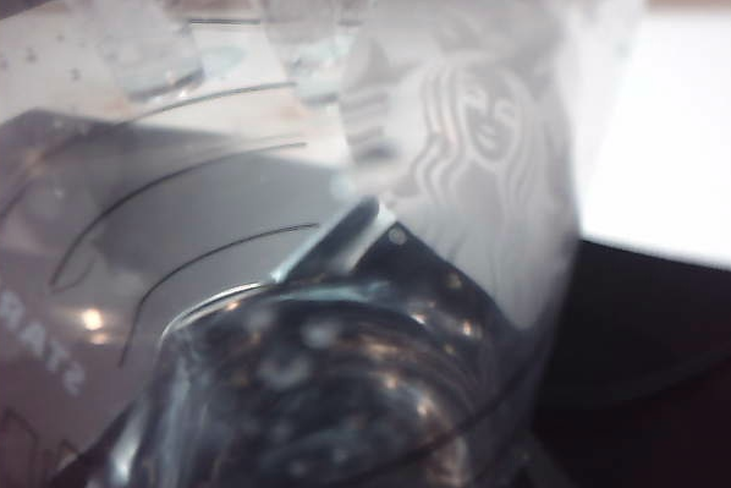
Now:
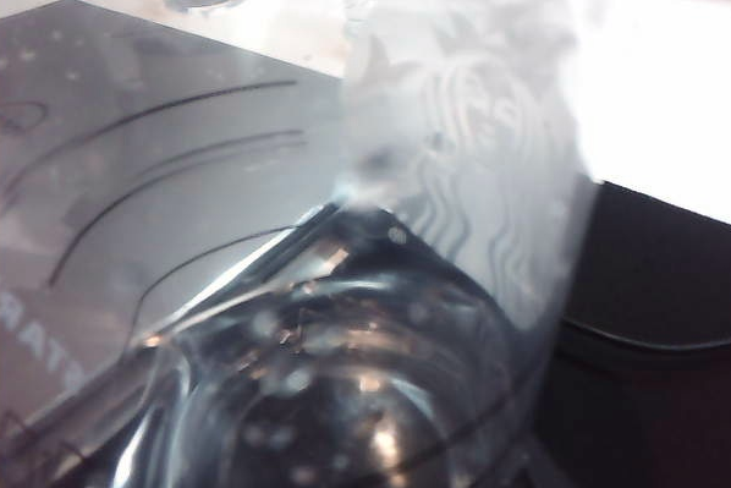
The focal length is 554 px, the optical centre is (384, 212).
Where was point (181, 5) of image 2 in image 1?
[143, 96]
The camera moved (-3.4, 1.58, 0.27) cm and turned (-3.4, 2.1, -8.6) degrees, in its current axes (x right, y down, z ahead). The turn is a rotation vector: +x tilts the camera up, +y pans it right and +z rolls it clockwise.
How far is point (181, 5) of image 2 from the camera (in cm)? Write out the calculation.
In image 1: (143, 96)
Lens distortion: small
With the camera's turn undone = (143, 96) rotated by (3.4, -2.1, 8.6) degrees = (138, 21)
Disparity in x = 138 - 181 = -43 px
Pixels from centre = 138 - 384 = -246 px
Depth = (focal length * move right - pixels from centre * move ahead) / disparity = (554 * (-3.4) - (-246) * 0.27) / (-43) = (-1883.6 - (-66.42)) / (-43) = -1817.18 / (-43) = 42.3 cm
